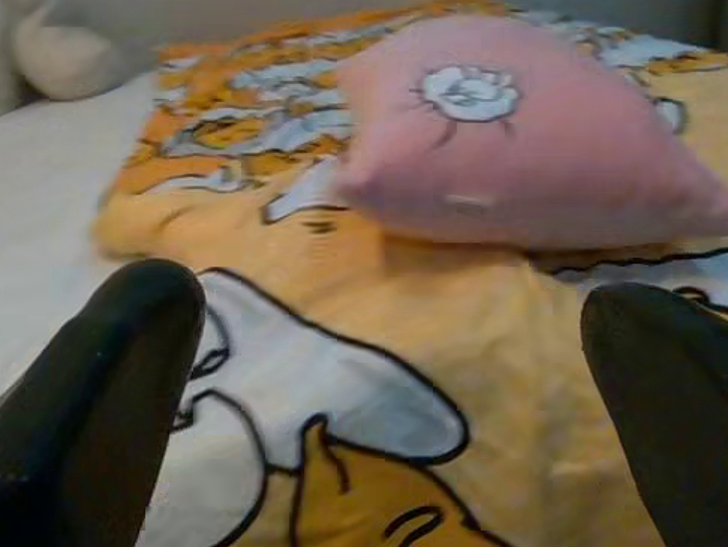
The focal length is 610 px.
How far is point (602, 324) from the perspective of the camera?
101 millimetres

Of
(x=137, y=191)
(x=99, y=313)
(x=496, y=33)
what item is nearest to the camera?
(x=99, y=313)

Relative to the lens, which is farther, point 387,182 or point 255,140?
point 255,140

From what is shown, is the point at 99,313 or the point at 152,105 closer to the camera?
the point at 99,313

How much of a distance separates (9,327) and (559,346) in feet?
1.518

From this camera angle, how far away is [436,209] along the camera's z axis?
398mm

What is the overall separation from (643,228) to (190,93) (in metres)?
0.883

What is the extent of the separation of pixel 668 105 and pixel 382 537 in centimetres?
56.8

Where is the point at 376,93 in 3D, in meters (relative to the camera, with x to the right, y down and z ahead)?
(0.009, -0.137, 0.464)

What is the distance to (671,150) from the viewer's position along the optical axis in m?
0.410

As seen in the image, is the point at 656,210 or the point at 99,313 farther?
the point at 656,210

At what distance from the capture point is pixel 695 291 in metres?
0.438

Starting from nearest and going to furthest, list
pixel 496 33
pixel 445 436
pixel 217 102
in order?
pixel 445 436 → pixel 496 33 → pixel 217 102

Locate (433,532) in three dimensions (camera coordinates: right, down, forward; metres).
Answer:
(0.042, 0.158, 0.384)

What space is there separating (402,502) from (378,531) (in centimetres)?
2.3

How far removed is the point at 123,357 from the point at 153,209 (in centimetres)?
52.6

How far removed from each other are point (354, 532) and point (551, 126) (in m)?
0.285

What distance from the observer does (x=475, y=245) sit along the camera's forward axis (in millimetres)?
443

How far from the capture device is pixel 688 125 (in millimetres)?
637

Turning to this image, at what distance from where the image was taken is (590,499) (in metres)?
0.374

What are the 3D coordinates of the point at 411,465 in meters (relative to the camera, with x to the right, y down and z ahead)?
(0.028, 0.115, 0.378)

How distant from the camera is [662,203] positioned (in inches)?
15.99

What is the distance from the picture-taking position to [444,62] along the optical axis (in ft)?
1.539
